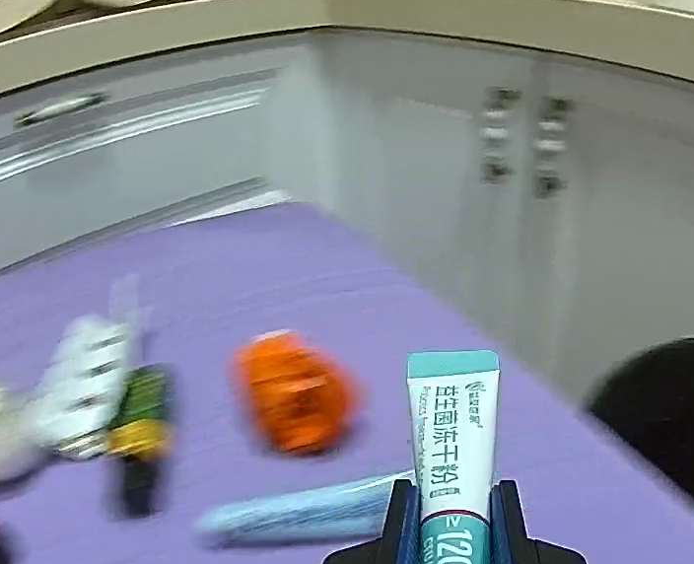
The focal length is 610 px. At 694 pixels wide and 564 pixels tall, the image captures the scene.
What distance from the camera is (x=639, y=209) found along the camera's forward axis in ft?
1.900

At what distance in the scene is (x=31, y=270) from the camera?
1.454ft

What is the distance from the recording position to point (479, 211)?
0.767 meters

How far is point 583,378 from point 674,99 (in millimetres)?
368

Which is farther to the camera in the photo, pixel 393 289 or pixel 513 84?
pixel 513 84

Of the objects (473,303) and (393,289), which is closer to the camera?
(393,289)

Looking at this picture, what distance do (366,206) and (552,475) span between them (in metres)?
0.764

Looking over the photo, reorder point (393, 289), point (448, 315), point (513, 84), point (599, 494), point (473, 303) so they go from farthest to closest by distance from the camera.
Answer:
point (473, 303) > point (513, 84) > point (393, 289) > point (448, 315) > point (599, 494)

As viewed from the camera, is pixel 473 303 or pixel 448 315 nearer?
pixel 448 315

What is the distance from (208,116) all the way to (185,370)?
611 millimetres

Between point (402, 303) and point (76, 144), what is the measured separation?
1.904 ft

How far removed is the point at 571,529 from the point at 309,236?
298 millimetres

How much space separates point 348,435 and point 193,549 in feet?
0.280

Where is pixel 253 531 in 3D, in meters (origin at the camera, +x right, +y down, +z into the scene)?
(-0.036, 0.088, 0.204)

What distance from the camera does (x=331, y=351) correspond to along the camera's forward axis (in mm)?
316

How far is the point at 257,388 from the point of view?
24.2 centimetres

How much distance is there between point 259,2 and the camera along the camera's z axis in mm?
798

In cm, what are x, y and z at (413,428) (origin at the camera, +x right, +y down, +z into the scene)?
(1.5, 3.3, 13.5)

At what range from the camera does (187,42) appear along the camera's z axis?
763mm

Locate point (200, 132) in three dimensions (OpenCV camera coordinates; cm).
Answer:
(-21.4, -21.5, 84.2)

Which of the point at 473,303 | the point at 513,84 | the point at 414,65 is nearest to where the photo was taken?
the point at 513,84

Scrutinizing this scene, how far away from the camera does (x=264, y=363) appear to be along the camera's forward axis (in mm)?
247

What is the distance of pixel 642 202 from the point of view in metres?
0.572
